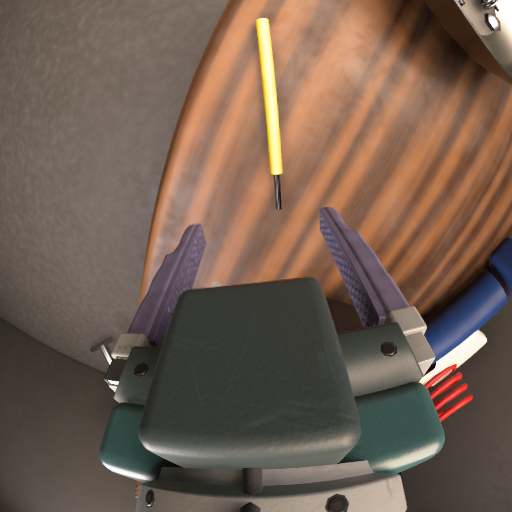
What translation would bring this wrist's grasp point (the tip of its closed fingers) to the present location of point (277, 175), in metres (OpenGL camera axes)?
(0.018, 0.061, -0.071)

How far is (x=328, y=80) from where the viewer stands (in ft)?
0.626

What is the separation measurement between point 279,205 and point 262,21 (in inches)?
7.54

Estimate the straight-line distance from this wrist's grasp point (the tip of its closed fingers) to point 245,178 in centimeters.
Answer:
10.3

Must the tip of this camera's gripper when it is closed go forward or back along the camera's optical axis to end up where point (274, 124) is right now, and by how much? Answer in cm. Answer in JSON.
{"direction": "forward", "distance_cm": 4.1}

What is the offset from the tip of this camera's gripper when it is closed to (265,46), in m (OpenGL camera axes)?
(0.005, 0.168, 0.002)

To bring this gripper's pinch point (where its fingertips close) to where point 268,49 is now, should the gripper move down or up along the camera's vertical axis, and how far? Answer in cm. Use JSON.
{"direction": "up", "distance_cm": 16.6}

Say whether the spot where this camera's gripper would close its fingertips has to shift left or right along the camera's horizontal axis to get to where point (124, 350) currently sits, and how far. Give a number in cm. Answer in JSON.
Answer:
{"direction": "left", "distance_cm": 5.0}

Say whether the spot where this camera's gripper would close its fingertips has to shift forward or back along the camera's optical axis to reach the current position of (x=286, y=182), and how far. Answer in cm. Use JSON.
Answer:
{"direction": "forward", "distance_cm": 8.4}

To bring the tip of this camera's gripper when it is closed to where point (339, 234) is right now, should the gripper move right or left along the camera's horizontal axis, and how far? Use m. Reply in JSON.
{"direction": "right", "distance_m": 0.041}

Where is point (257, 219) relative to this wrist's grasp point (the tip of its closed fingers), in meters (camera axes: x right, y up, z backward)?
(-0.002, 0.021, -0.108)

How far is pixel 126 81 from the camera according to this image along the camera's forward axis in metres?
0.733

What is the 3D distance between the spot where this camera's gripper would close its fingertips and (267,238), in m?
0.121

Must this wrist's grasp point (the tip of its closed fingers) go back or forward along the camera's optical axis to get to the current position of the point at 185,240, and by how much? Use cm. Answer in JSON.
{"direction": "back", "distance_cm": 2.2}

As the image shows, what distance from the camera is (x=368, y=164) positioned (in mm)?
237

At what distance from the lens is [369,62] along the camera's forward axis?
17.6 cm

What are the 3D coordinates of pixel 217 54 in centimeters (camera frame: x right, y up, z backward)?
(-3.7, 19.2, -17.8)

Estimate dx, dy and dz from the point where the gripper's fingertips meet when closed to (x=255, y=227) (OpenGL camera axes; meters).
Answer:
(-0.004, 0.012, -0.113)
